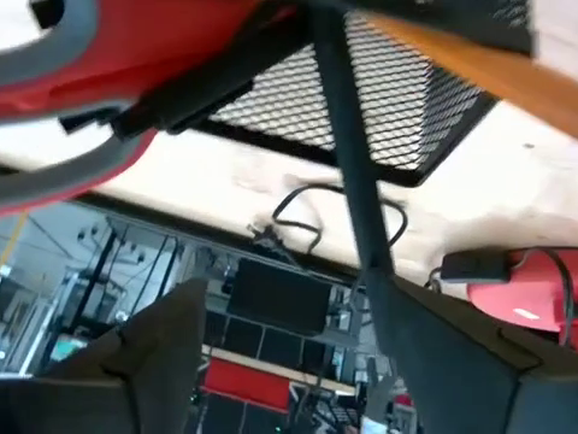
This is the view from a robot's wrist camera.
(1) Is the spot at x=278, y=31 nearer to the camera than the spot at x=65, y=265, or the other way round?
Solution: the spot at x=278, y=31
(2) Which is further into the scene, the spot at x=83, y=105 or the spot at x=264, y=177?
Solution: the spot at x=264, y=177
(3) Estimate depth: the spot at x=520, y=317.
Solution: 40.1 centimetres
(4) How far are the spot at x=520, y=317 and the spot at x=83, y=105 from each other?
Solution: 43.8 centimetres
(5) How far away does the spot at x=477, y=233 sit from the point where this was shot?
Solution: 33.2 centimetres
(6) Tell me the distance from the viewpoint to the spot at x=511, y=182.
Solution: 26.6 centimetres
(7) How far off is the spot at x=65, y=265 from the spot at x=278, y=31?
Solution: 428.2 centimetres
